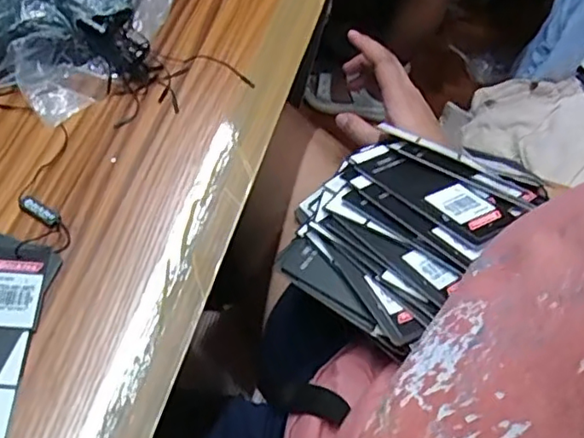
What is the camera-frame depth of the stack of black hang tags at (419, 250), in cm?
43.4
